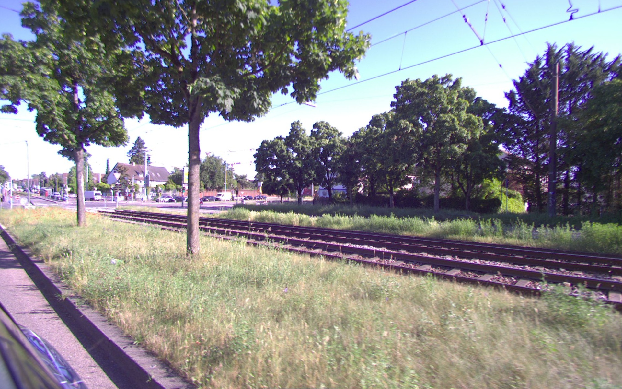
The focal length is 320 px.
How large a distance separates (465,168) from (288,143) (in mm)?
23982

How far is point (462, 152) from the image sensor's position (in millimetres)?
24849

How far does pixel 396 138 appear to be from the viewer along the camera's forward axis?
87.1 ft

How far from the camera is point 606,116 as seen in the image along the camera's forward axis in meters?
21.3

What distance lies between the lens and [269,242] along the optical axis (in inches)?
456

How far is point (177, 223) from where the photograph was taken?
20.1 m

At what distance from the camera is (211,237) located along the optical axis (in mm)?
11731

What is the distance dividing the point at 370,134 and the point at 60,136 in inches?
1287

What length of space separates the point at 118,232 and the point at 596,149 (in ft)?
85.6

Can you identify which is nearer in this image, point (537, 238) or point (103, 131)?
point (537, 238)

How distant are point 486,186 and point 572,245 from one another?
1282 inches

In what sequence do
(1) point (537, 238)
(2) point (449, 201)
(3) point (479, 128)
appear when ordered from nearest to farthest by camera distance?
1. (1) point (537, 238)
2. (3) point (479, 128)
3. (2) point (449, 201)

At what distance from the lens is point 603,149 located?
1948cm

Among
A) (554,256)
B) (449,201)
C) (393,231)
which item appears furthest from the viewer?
(449,201)

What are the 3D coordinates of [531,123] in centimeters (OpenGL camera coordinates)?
(2281, 693, -3271)

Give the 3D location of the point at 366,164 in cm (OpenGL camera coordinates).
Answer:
(780, 362, -4186)

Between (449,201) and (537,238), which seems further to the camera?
(449,201)

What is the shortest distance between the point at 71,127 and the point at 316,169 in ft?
105

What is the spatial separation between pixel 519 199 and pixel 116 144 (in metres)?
46.6

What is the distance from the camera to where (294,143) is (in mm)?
45691

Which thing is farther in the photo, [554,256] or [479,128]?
[479,128]

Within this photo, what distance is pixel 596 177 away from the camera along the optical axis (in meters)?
21.7

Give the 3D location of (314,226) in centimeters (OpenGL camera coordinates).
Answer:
(39, -156, -1570)
